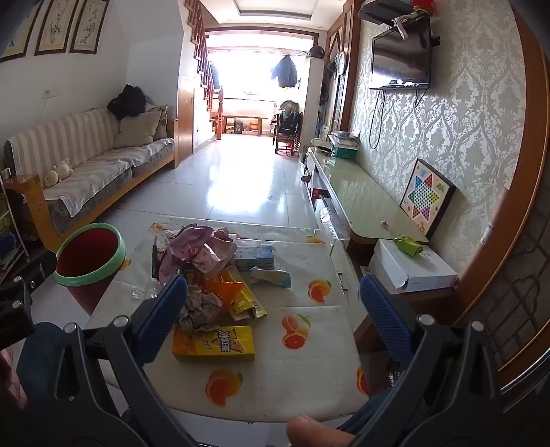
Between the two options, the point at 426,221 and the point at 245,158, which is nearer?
the point at 426,221

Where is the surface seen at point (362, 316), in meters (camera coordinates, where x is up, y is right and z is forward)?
(-0.342, 0.301, 0.612)

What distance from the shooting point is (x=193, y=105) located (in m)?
2.498

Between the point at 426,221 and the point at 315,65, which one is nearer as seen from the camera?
the point at 426,221

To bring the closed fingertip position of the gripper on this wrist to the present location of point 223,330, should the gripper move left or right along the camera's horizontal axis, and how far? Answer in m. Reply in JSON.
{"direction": "left", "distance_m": 0.081}

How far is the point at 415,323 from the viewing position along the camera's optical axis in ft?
0.206

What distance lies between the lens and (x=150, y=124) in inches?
69.04

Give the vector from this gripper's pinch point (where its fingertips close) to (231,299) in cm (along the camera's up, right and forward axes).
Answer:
(-10.4, -7.3, 20.3)

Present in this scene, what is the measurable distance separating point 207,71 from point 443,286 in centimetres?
375.3

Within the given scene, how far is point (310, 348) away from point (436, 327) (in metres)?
0.325

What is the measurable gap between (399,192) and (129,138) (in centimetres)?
236.8

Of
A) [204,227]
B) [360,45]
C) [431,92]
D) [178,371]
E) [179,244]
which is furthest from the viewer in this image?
[360,45]

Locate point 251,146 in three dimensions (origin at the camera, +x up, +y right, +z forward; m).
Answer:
(1.230, -0.394, 3.607)

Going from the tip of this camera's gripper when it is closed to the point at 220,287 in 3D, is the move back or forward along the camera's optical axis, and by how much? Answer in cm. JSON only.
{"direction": "forward", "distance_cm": 20.9}

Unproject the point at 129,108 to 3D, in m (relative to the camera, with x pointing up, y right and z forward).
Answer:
(1.114, -1.500, 1.618)

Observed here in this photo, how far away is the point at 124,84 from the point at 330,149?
2.633 meters

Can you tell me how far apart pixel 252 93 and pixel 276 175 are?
109.13 inches

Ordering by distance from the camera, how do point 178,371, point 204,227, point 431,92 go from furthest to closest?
1. point 431,92
2. point 204,227
3. point 178,371

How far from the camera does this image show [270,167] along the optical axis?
260.1 centimetres

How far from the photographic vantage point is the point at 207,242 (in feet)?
1.241

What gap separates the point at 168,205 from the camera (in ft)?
5.080

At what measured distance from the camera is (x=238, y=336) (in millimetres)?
293

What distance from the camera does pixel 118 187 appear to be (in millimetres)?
1231

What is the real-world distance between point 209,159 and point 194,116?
28.35 inches

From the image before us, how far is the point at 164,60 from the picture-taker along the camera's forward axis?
67.87 inches

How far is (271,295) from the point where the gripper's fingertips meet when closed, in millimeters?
319

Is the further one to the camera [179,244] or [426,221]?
[426,221]
